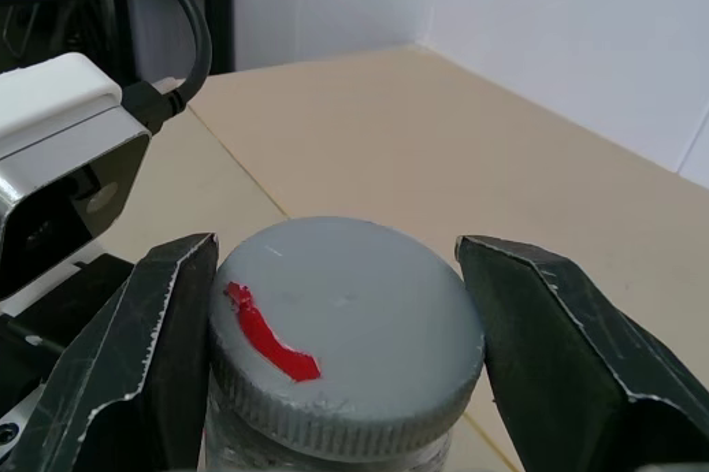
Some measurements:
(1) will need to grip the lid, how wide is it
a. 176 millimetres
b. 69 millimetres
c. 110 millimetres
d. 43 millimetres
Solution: d
